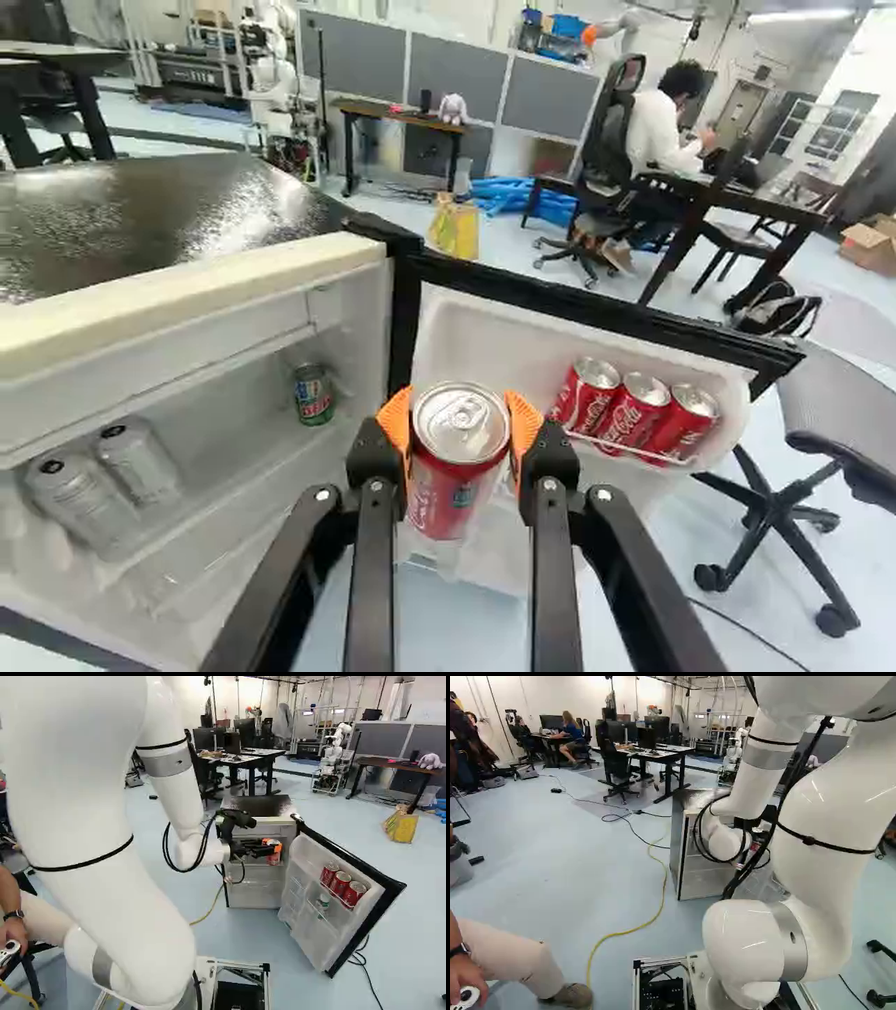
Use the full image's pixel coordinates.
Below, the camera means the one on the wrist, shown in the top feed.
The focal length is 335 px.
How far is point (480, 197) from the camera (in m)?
3.325
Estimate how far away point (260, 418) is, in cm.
58.7
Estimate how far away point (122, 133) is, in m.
3.115
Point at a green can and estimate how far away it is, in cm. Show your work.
Position in the image: (313, 393)
Edge pixels: (294, 396), (333, 393)
Apparent size = √((333 − 294)² + (396 − 393)²) = 39 px
Actual size ≈ 6.7 cm
Depth = focal length × actual size ÷ apparent size = 335 × 6.7 ÷ 39 = 57.6 cm
